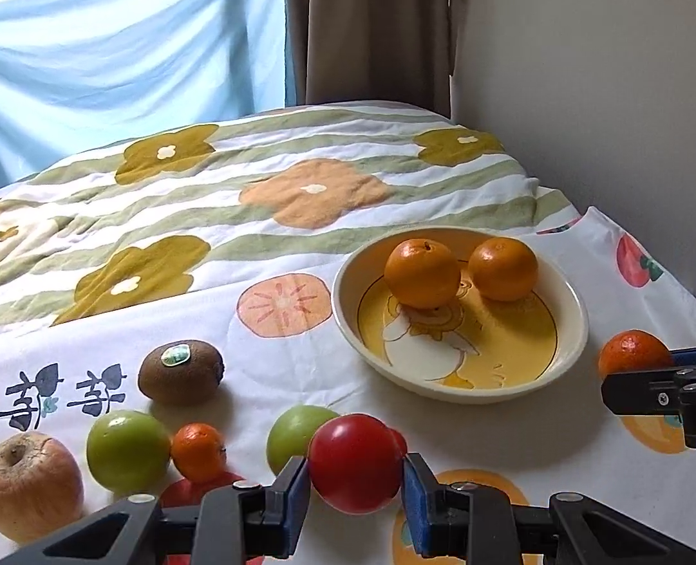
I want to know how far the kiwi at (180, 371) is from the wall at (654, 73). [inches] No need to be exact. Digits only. 39
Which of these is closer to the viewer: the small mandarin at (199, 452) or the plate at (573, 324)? small mandarin
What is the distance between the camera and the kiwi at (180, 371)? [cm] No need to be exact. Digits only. 31
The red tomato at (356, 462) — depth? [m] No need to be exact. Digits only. 0.13
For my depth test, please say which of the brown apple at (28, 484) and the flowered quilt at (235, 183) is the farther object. flowered quilt
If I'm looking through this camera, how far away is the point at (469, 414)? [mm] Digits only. 311
